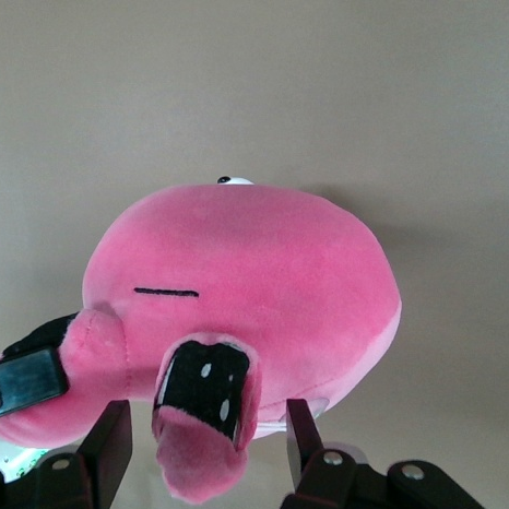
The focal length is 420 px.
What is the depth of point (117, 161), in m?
0.679
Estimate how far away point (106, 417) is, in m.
0.142
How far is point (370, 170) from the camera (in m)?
0.507
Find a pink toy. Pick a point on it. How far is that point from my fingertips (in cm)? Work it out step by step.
Where the fingertips would meet: pixel (207, 417), depth ≈ 16.4 cm
Pink toy: pixel (238, 299), depth ≈ 17.6 cm
Ahead = object depth - fingertip depth = 17.6 - 16.4 = 1.2 cm
Right of the fingertips ≈ 1.2 cm
Down from the fingertips ≈ -4.5 cm
Total distance = √(ahead² + right² + down²) = √(1.2² + 1.2² + (-4.5)²) = 4.8 cm
